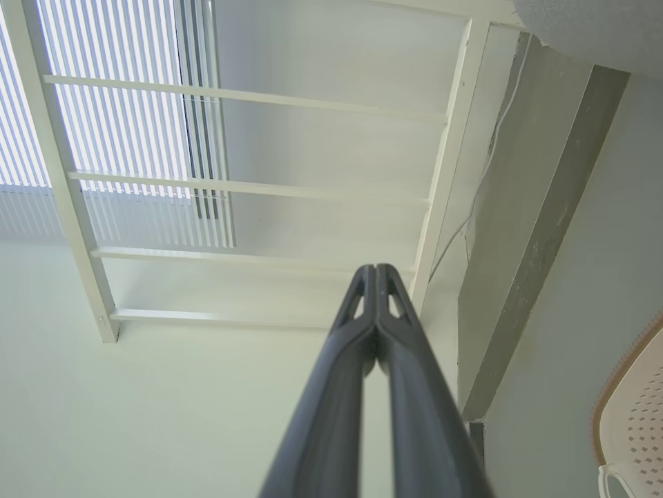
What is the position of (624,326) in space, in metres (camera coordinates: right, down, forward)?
(0.461, 0.123, 0.478)

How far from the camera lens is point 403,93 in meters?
0.87

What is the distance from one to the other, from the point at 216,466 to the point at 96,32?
1024mm

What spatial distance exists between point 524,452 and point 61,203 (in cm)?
116.9

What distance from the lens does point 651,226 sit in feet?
1.45

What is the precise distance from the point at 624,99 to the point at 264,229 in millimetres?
891

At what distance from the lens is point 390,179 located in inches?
38.69

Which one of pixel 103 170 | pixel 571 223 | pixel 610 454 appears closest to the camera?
pixel 610 454

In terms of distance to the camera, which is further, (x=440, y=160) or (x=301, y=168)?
(x=301, y=168)

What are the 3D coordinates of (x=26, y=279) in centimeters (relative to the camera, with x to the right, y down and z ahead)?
(-87.2, 8.8, 101.9)

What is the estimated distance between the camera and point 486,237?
839mm

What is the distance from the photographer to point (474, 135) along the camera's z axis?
2.819ft

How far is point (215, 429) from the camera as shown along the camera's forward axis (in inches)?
35.34

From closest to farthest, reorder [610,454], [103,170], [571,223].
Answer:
1. [610,454]
2. [571,223]
3. [103,170]

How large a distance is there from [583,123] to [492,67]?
33.4 centimetres

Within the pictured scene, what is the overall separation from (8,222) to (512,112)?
1.49m

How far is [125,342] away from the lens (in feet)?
3.16

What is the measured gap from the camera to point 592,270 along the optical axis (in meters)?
0.55

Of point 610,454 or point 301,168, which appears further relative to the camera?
point 301,168

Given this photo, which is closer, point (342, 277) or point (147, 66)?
point (147, 66)

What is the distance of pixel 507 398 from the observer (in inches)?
31.85

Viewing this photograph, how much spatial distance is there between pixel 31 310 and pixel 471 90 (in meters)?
1.27

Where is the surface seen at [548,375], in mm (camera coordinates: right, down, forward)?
(453, 266, 658)
